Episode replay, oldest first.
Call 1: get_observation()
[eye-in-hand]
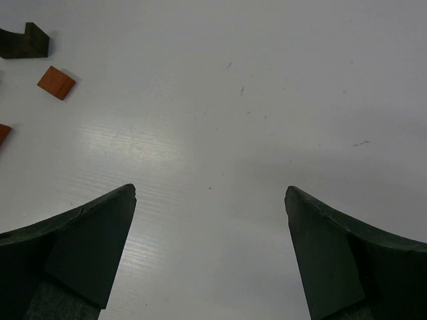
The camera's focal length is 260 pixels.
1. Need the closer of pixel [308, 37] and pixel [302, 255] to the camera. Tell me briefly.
Looks like pixel [302, 255].
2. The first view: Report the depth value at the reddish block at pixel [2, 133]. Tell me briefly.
Approximately 314 millimetres.
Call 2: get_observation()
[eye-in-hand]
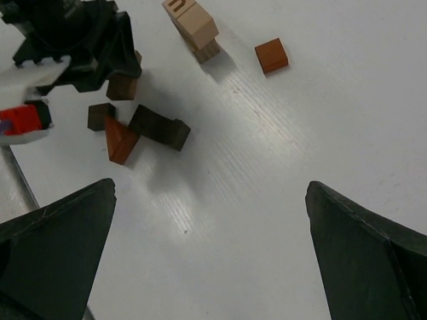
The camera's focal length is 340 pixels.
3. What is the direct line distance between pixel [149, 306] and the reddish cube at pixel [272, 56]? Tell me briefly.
Just about 302 millimetres.
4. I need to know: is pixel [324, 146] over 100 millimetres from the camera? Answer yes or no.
yes
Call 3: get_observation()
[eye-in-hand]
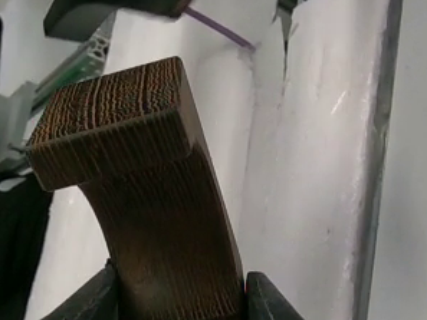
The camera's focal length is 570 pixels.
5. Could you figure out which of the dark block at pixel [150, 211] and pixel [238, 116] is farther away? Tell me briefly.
Pixel [238, 116] is the more distant one.
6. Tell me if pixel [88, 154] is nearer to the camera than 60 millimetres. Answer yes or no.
no
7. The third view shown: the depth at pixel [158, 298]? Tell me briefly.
Around 131 millimetres.
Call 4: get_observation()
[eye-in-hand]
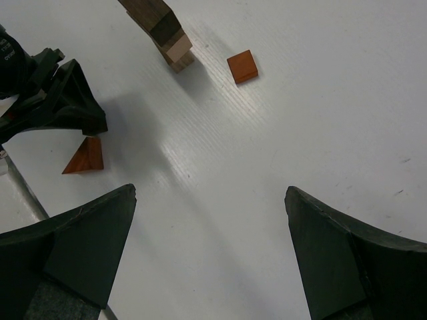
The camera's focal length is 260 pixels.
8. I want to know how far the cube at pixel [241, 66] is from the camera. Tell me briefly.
About 313 millimetres.
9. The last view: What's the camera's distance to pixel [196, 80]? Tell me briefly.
It's roughly 337 millimetres from the lens.
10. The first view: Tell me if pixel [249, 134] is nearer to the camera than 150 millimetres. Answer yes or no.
no
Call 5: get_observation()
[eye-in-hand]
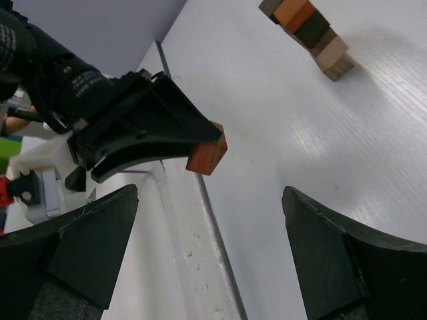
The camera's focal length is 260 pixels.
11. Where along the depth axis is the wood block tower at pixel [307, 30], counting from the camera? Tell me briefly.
Approximately 255 millimetres.
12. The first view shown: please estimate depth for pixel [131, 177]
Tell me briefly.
Somewhere near 305 millimetres.
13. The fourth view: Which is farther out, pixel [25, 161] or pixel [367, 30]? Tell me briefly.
Pixel [25, 161] is further away.
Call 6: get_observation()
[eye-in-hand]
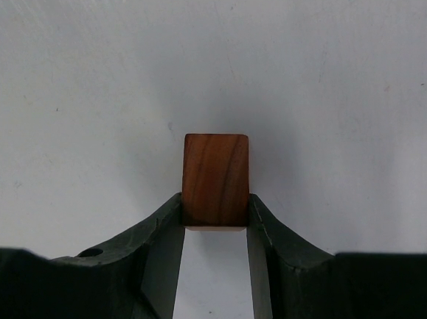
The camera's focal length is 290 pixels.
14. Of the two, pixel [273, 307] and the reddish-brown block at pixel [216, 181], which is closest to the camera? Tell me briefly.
That's pixel [273, 307].
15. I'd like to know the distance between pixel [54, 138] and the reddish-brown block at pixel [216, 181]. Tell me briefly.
My estimate is 78 millimetres.
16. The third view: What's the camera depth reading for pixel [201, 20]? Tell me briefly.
Its depth is about 620 millimetres.
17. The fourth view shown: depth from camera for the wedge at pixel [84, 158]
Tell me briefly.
That's 329 millimetres.
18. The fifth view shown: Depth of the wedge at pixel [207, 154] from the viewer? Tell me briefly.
Around 269 millimetres.
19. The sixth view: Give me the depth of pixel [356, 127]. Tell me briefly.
Estimated at 131 millimetres.
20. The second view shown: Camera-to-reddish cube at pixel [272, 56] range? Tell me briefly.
Its depth is about 368 millimetres.
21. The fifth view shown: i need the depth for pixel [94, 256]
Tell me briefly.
Close to 100 millimetres.
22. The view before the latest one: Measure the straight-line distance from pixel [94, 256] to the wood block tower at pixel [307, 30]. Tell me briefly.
About 262 millimetres, straight-line.
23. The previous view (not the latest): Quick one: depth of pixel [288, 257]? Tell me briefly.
About 324 millimetres.
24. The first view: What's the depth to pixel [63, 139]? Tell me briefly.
It's roughly 316 millimetres from the lens.
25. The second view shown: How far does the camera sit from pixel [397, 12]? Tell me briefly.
354 millimetres.
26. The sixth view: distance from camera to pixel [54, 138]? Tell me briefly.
139 millimetres or so.
